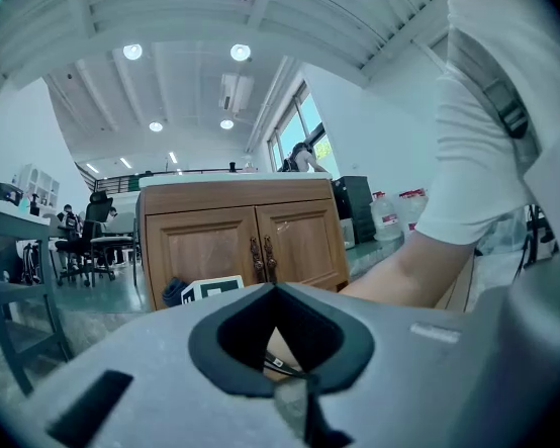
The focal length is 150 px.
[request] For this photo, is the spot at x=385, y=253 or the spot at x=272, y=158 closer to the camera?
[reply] the spot at x=385, y=253
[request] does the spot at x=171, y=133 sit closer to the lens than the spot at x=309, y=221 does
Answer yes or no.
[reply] no
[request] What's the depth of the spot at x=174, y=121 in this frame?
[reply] 4.91 meters
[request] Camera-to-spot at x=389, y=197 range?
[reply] 1.48 meters
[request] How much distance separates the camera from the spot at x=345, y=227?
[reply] 1.57 meters
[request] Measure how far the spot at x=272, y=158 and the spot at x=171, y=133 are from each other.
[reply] 4.76 meters
